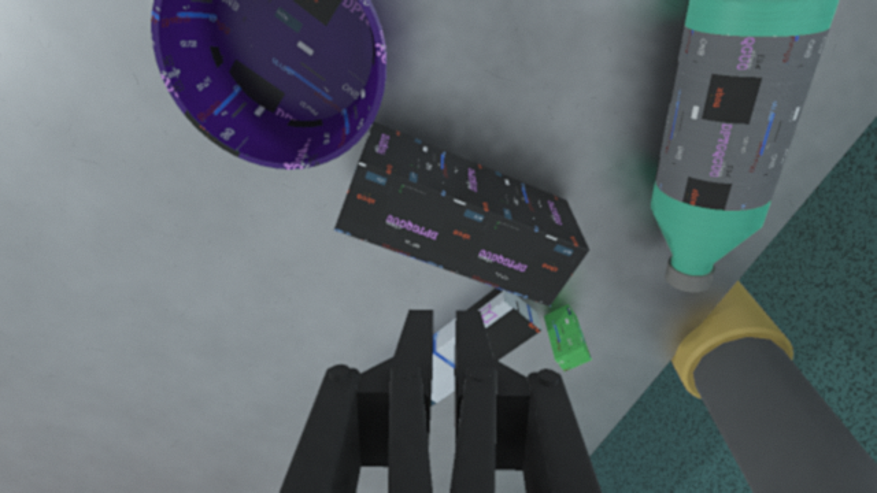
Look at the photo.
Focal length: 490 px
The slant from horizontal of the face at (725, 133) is 30°.
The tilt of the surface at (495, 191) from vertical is 0°.
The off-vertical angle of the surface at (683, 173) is 30°.
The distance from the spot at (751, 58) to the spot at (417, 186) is 180 mm.
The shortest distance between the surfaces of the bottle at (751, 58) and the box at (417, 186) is 50 mm.
